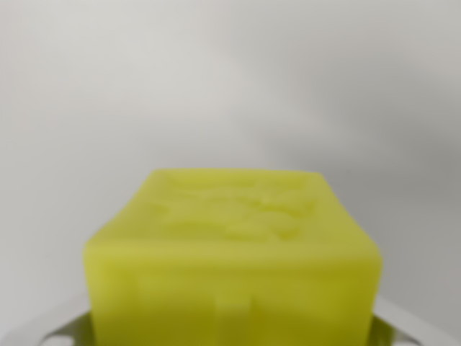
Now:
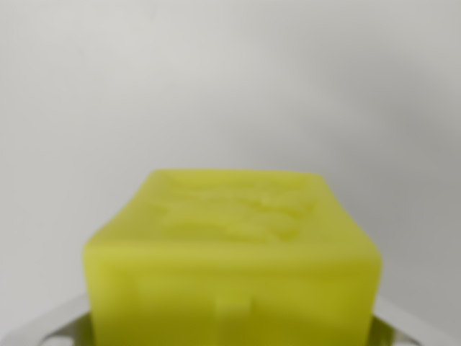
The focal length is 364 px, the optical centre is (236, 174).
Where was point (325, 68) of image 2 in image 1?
[377, 67]
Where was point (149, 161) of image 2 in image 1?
[102, 209]
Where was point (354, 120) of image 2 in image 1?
[419, 146]
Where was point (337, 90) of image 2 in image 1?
[394, 101]
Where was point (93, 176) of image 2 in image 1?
[17, 233]
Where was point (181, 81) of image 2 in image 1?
[148, 87]
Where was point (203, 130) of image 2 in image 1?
[184, 162]
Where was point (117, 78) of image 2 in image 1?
[46, 83]
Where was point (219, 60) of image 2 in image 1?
[207, 53]
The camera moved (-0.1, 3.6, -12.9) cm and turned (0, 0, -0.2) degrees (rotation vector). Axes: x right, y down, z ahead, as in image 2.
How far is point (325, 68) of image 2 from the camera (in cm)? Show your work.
Same point in image 1: (377, 67)
Lens distortion: small
Corrected for the turn = (377, 67) rotated by (0, 0, 0.2) degrees = (377, 67)
Parallax in x = 377 - 325 = 52 px
Pixels from centre = 377 - 236 = 141 px
Depth = (focal length * move right - pixels from centre * move ahead) / parallax = (364 * (-0.1) - 141 * (-12.9)) / 52 = (-36.4 - (-1818.9)) / 52 = 1782.5 / 52 = 34.3 cm
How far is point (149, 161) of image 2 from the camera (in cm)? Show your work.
Same point in image 1: (102, 209)
Lens distortion: small
Corrected for the turn = (102, 209) rotated by (0, 0, 0.2) degrees = (102, 209)
Parallax in y = 209 - 161 = 48 px
Pixels from centre = 209 - 174 = 35 px
Depth = (focal length * move down - pixels from centre * move ahead) / parallax = (364 * 3.6 - 35 * (-12.9)) / 48 = (1310.4 - (-451.5)) / 48 = 1761.9 / 48 = 36.7 cm
